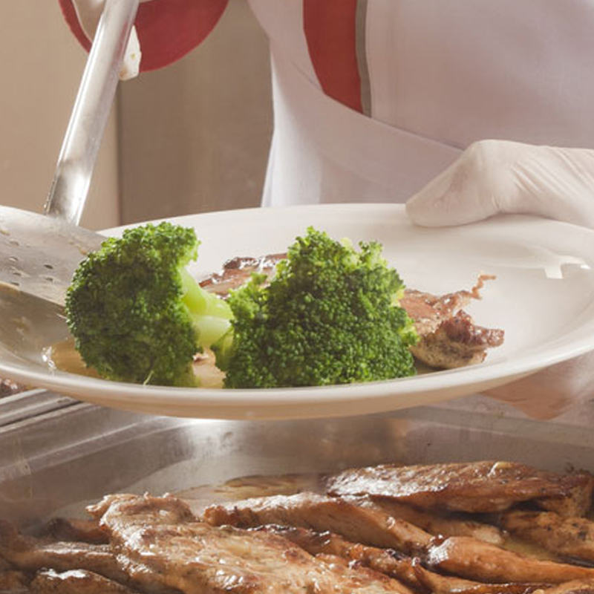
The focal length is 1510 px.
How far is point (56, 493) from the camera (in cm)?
72.6
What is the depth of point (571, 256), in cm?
64.6
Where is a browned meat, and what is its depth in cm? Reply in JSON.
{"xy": [423, 307], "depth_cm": 65.0}
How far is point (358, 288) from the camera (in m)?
0.594
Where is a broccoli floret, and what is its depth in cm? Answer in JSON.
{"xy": [318, 319], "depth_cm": 58.4}
